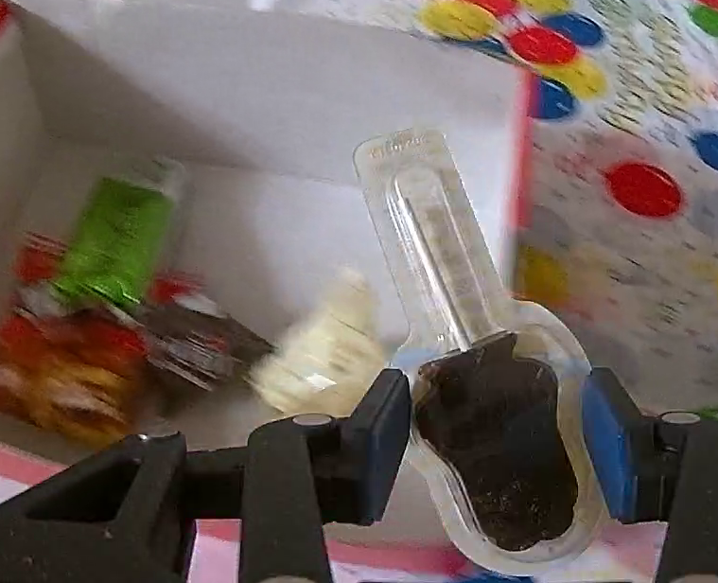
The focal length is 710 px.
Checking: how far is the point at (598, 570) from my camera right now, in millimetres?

275 millimetres

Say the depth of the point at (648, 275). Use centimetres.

35.1 centimetres

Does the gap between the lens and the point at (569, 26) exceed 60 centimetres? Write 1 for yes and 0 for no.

0

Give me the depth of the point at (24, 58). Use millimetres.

330 millimetres

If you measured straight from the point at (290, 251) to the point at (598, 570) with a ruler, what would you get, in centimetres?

20.8 centimetres

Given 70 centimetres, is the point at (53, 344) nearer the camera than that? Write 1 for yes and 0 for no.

1

